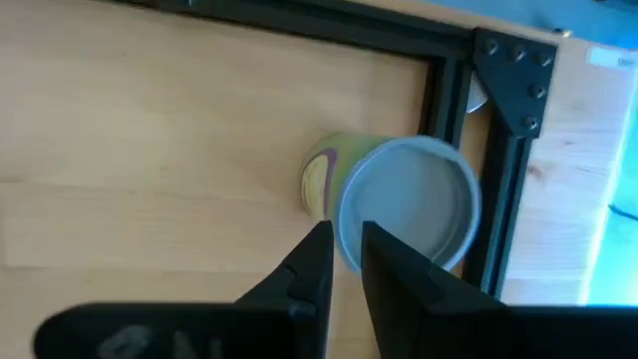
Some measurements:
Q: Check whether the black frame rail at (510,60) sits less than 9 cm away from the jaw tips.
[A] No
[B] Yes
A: A
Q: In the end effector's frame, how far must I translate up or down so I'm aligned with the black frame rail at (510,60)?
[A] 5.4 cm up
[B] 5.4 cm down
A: A
